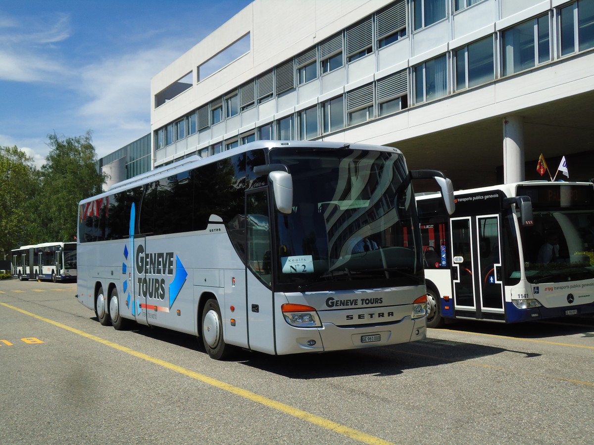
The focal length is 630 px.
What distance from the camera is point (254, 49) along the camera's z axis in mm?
33719

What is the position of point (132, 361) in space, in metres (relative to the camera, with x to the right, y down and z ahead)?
(-2.49, 2.10, 9.56)

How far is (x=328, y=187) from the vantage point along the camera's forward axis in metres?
8.08

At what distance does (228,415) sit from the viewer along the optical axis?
604 cm

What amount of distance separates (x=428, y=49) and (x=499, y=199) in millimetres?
13126

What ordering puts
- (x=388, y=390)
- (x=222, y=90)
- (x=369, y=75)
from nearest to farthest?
(x=388, y=390) < (x=369, y=75) < (x=222, y=90)

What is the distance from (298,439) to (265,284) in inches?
120

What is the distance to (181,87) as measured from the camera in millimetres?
46969

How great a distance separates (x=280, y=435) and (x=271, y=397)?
4.95 feet

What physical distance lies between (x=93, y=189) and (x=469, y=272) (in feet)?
204

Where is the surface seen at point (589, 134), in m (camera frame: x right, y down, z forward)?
(11.05, -3.33, 23.81)

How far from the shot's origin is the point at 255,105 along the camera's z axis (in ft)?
112

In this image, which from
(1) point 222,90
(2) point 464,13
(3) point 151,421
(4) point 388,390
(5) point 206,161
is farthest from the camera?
(1) point 222,90

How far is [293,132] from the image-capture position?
3100cm

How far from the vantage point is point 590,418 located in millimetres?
5707

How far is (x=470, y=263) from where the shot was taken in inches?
483

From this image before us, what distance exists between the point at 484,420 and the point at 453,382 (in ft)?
5.46

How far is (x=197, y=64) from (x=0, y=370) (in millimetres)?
33306

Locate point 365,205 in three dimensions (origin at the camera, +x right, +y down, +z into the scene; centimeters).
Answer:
(89, -22, 822)

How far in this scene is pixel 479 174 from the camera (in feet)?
111

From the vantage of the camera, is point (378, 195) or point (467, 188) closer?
point (378, 195)

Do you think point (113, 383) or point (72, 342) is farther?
point (72, 342)

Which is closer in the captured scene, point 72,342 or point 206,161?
point 206,161
